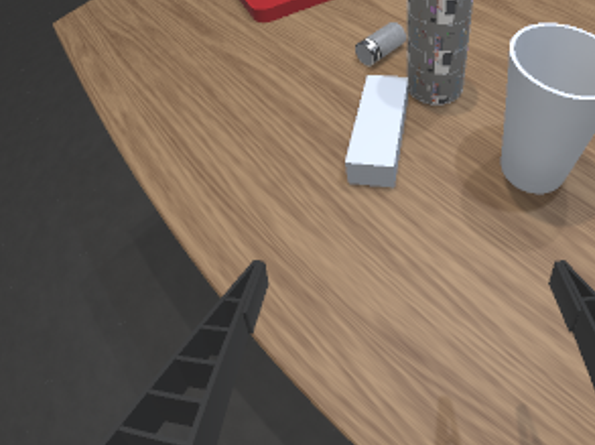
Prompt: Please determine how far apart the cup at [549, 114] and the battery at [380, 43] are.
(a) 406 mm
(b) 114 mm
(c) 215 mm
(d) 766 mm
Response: (c) 215 mm

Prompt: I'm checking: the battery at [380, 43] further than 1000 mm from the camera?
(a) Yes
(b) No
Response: (b) No

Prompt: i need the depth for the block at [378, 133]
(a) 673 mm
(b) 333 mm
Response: (b) 333 mm

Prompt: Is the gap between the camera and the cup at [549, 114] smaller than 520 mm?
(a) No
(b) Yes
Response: (b) Yes

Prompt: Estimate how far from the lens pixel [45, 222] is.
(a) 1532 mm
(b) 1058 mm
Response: (a) 1532 mm

